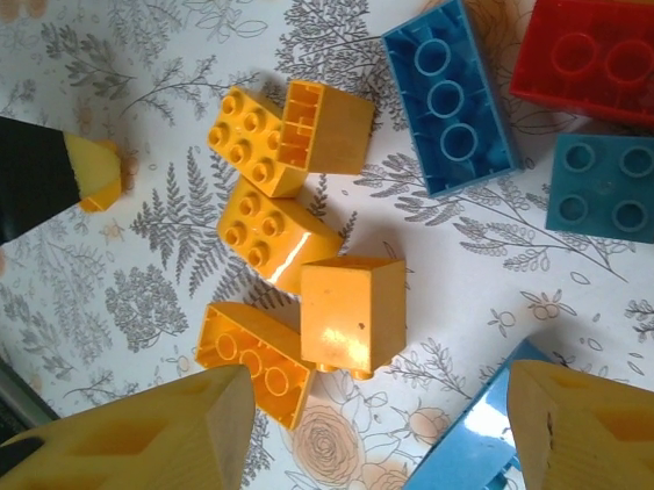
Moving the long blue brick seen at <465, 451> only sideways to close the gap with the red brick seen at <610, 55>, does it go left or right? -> right
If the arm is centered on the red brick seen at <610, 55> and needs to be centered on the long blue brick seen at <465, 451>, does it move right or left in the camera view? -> left
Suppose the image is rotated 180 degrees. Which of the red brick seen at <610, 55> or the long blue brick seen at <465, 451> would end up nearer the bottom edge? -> the red brick
